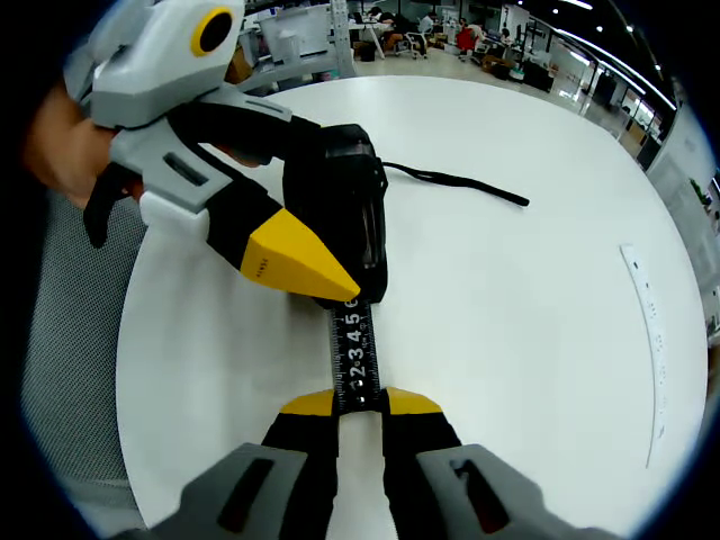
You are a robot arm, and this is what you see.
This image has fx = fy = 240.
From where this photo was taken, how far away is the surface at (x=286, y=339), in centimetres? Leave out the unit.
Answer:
14.0
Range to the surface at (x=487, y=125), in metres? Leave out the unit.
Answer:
0.243
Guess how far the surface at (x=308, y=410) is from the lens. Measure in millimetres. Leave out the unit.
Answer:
83
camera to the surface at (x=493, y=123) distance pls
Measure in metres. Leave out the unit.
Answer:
0.248
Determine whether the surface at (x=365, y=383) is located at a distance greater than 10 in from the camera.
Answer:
No
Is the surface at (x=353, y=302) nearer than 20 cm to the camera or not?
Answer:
Yes
